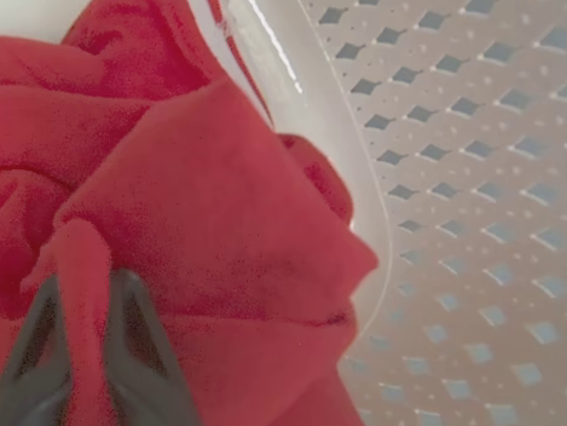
Of point (5, 10) and point (379, 318), the one with the larger depth is point (379, 318).
Of point (63, 35) and point (368, 186), the one with the larger depth is point (368, 186).
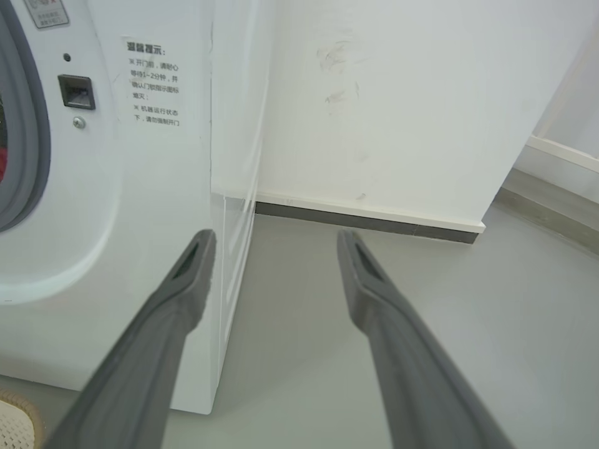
Of point (89, 246) and point (425, 360), the one with the larger depth is point (89, 246).
Of point (135, 24) and point (437, 247), the one with the larger depth is point (437, 247).
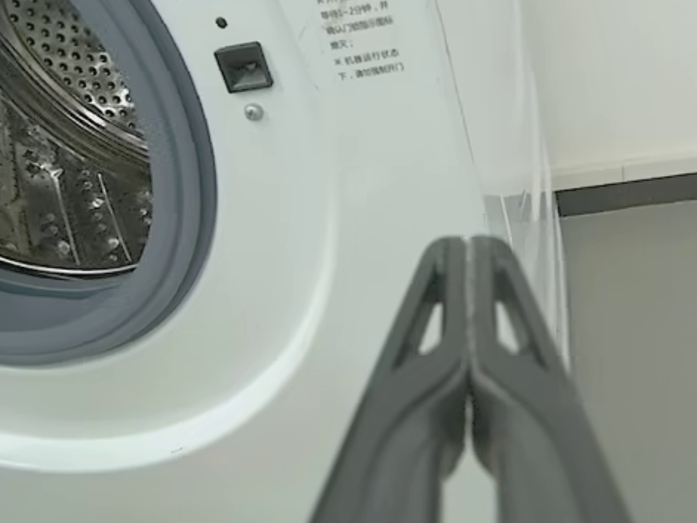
Of point (347, 214) and point (437, 18), the one with the larger depth is point (347, 214).
Of point (446, 82) and point (637, 135), the one with the larger depth is point (637, 135).
